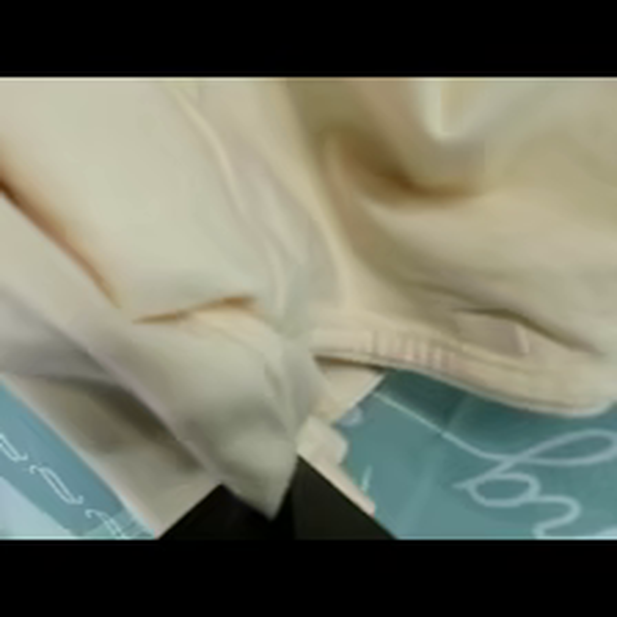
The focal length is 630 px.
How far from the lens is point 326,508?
0.15 metres
